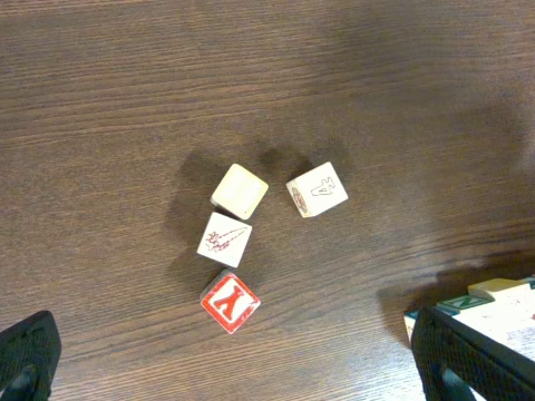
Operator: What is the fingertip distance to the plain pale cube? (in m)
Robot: roughly 0.162 meters
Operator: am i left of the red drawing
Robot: nope
